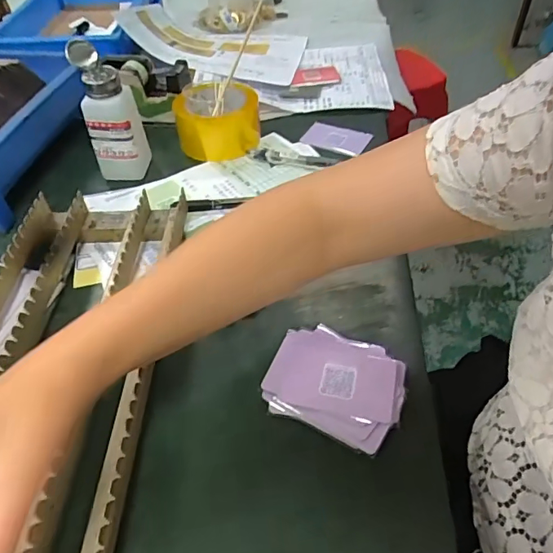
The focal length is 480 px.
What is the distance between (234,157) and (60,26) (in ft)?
1.723

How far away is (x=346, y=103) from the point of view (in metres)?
0.692

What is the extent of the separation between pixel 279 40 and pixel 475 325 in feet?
3.004

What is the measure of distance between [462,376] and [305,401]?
25.7 cm

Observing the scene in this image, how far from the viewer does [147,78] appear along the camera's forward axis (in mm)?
655

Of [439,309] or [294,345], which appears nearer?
[294,345]

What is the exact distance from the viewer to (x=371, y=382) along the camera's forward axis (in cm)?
37.5

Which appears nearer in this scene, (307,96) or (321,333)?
(321,333)

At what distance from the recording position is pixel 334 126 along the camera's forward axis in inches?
25.90

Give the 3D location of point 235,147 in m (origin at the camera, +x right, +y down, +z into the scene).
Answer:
(-0.054, -0.168, 0.625)

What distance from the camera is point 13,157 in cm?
57.0

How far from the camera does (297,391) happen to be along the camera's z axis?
14.60 inches

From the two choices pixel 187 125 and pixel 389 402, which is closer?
pixel 389 402

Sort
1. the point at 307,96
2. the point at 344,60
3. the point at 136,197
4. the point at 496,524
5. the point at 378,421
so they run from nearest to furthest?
the point at 378,421 < the point at 496,524 < the point at 136,197 < the point at 307,96 < the point at 344,60

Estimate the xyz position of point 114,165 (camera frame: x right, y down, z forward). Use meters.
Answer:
(-0.194, -0.133, 0.577)

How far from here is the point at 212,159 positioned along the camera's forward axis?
0.629 m

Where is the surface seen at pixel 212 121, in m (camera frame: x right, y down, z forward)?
(-0.078, -0.187, 0.582)

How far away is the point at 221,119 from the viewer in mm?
586

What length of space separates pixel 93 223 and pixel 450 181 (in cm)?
37.4

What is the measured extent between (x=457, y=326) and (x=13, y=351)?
1.138 meters

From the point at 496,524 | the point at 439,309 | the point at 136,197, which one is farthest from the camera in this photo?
the point at 439,309

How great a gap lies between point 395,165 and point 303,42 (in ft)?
2.023

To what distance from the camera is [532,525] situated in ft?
1.236
